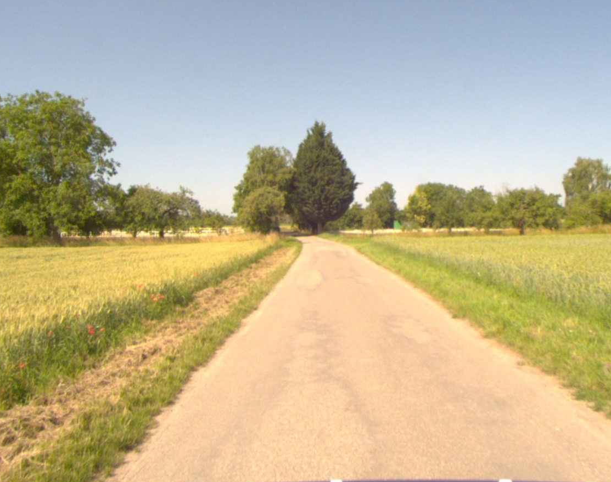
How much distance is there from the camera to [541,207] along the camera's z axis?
1760 inches

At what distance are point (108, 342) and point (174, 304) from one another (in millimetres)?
3219

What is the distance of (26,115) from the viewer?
156 ft

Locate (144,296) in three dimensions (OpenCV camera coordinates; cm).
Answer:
(-296, 102, 954)

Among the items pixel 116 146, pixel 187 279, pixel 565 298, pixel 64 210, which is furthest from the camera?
pixel 116 146

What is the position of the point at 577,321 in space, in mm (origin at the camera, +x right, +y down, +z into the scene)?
(4179, 1222, 7392)

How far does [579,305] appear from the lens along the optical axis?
7854mm

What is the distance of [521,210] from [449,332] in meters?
43.3

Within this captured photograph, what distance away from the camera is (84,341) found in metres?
6.90

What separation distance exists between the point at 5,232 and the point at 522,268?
152 feet

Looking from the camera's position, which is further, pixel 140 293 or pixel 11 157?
pixel 11 157

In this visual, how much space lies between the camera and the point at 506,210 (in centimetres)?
4521

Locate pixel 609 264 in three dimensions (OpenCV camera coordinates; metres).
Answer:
(8.68, 0.66, 13.70)

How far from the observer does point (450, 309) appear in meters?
9.82

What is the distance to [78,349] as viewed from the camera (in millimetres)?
6634

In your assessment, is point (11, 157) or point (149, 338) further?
point (11, 157)

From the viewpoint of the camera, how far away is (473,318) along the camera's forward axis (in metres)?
8.46

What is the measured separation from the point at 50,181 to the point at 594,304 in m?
48.8

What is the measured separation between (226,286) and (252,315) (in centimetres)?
447

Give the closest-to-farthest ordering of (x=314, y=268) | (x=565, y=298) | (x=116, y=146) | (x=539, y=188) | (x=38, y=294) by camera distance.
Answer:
(x=565, y=298) → (x=38, y=294) → (x=314, y=268) → (x=539, y=188) → (x=116, y=146)

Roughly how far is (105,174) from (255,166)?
29972 millimetres

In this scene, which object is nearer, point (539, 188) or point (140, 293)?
point (140, 293)

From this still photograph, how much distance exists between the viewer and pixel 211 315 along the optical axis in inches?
387
